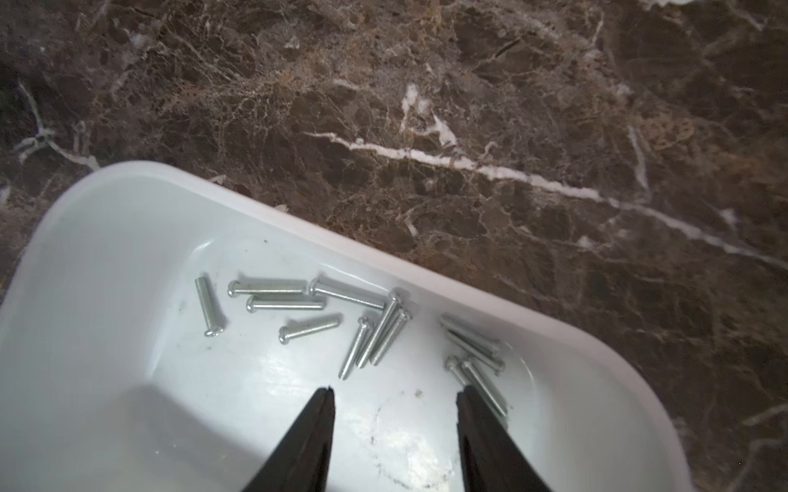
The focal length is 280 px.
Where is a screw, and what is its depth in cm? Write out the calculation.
Position in the image: (310, 326)
Endpoints: (279, 337), (341, 315)
Size in pixels = sqrt((341 - 279)^2 + (337 - 315)^2) = 66 px
Real size ≈ 3.8 cm
Distance from the camera = focal length * real size / size in pixels = 280 * 3.8 / 66 = 16.1 cm
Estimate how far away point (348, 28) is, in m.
0.17
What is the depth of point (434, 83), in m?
0.17
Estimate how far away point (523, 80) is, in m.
0.16
